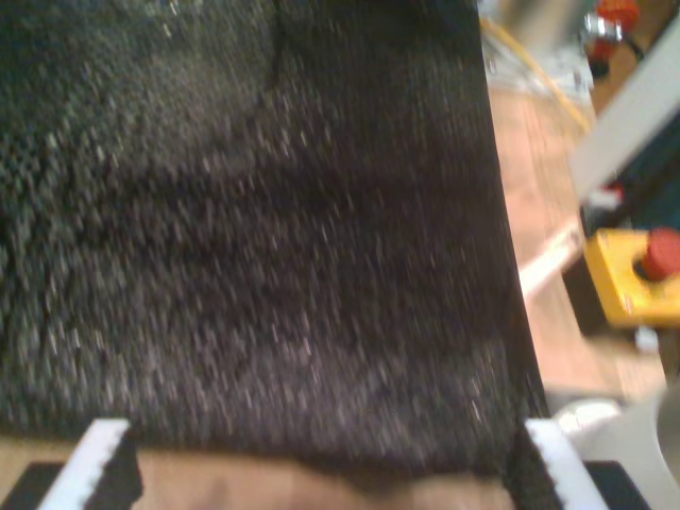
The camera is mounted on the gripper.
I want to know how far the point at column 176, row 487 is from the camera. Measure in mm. 394 mm
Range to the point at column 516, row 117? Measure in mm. 632 mm
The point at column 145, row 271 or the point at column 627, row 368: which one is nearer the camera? the point at column 145, row 271
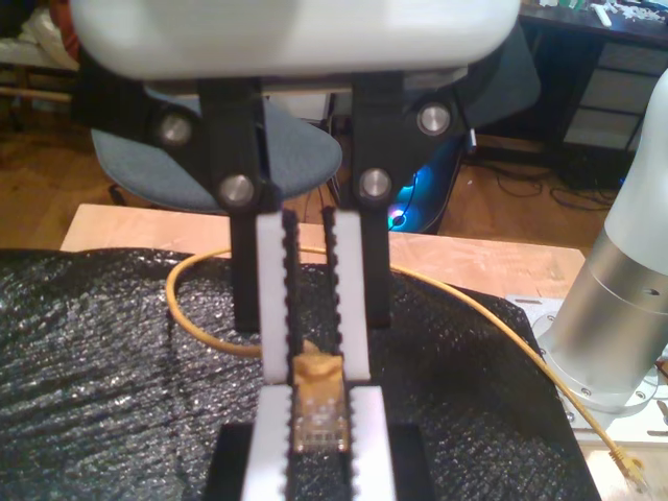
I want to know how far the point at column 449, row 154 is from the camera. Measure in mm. 1647 mm
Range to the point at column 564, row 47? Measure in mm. 2136 mm
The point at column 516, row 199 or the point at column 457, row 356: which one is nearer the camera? the point at column 457, row 356
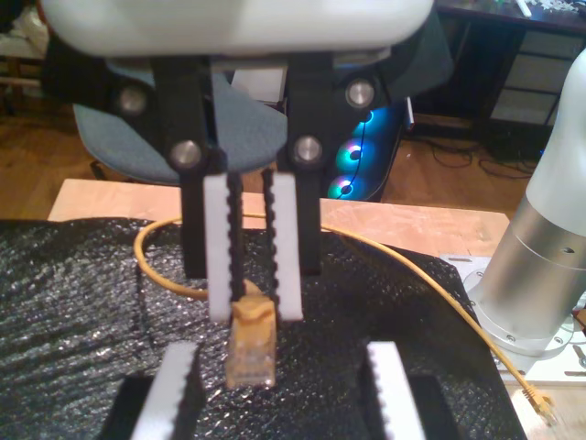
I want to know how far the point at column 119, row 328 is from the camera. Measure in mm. 470 mm
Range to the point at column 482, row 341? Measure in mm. 527 mm
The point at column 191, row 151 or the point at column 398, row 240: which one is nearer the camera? the point at column 191, row 151
